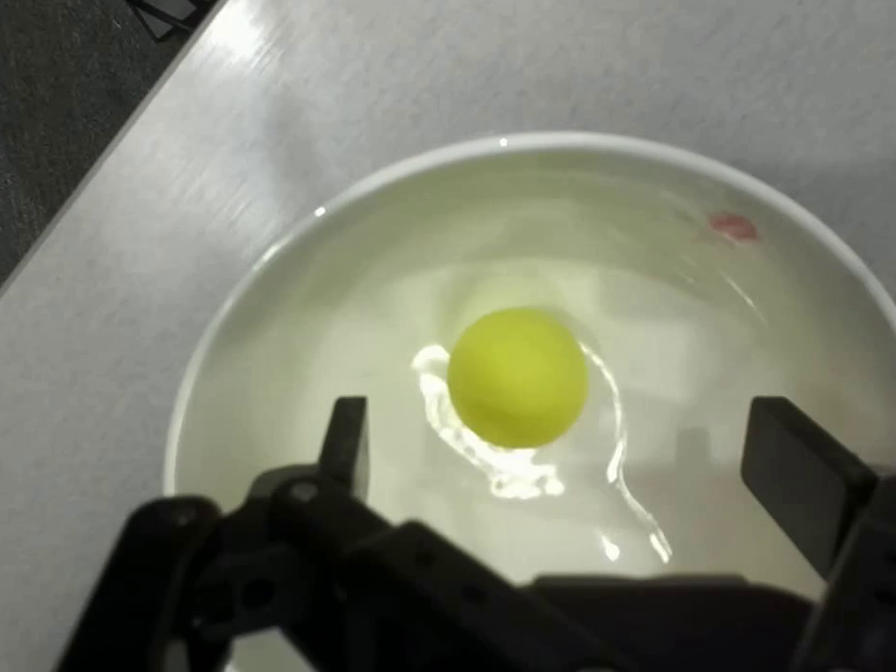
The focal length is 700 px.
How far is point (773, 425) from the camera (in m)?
0.146
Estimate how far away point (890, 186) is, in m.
0.207
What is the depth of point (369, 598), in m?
0.092
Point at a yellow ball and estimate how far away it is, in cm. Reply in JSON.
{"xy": [515, 379], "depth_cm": 18.7}
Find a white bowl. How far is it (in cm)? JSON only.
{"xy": [727, 307], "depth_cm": 18.5}
